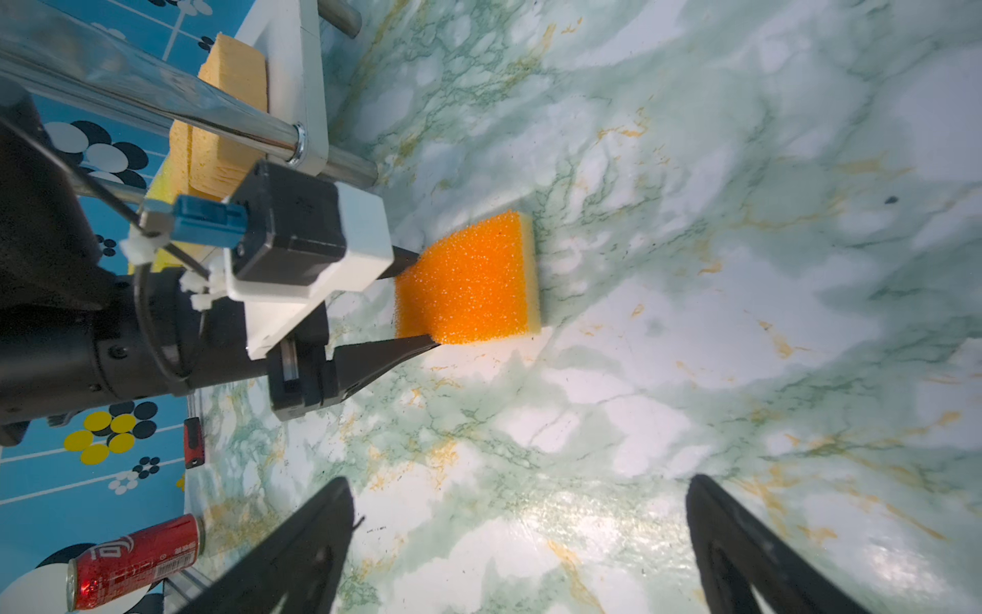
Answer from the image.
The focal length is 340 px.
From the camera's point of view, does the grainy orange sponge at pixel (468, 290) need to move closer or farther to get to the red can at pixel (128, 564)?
farther
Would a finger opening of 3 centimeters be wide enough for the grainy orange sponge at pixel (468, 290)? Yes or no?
no
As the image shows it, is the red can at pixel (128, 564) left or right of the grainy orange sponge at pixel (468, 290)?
left
